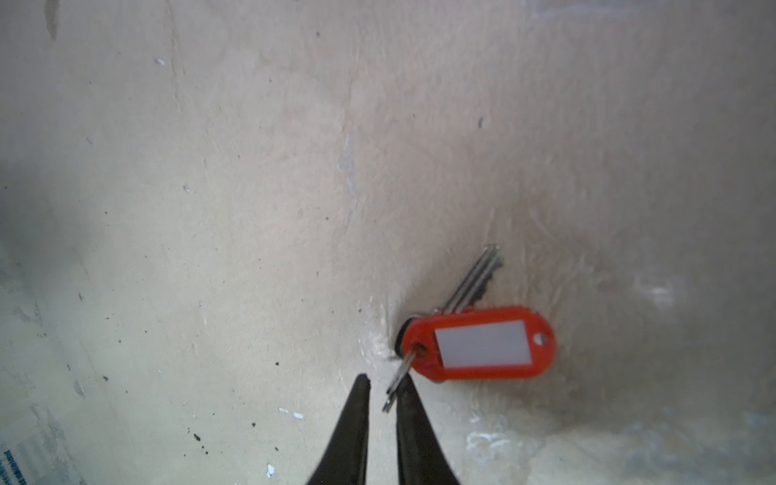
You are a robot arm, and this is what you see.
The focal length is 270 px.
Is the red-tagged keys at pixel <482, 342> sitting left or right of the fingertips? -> I'd say right.
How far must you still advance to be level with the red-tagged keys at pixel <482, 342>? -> 0.3 inches more.
